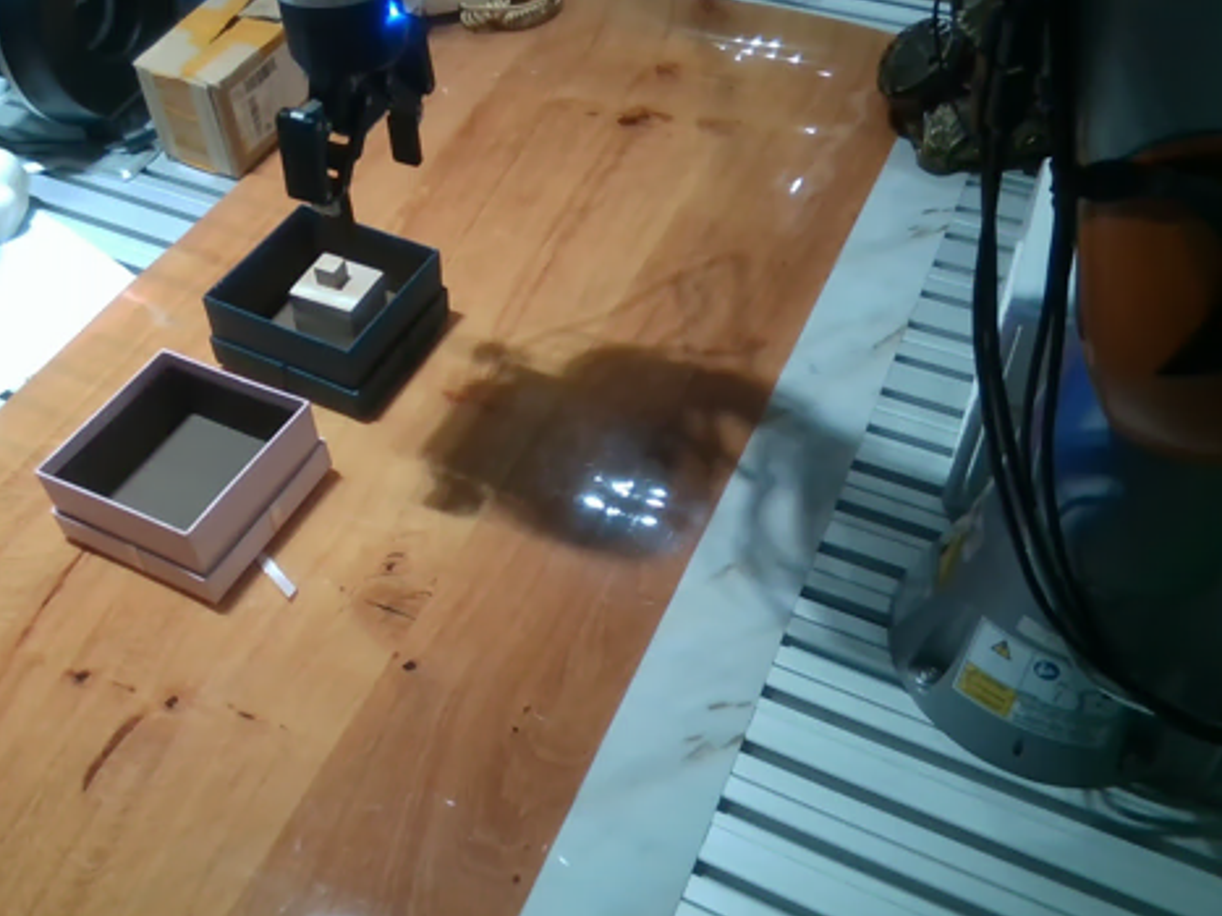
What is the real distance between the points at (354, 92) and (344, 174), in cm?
5.1
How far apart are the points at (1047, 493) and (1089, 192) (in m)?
0.227
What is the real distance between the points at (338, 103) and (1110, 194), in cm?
44.8
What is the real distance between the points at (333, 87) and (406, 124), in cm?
10.7
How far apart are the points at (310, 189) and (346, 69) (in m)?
0.078
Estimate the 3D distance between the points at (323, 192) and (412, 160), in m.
0.123
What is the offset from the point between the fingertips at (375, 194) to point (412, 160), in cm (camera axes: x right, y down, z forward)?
2.3, -2.9, 2.1
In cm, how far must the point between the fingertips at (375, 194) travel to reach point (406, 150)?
4.4
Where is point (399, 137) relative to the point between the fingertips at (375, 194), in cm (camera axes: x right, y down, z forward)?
1.5, -4.3, 1.1
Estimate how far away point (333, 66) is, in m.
0.722
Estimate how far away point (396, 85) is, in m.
0.780
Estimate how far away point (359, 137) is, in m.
0.764
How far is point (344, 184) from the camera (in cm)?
77.2
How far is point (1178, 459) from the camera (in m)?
0.517
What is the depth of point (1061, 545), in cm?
66.8
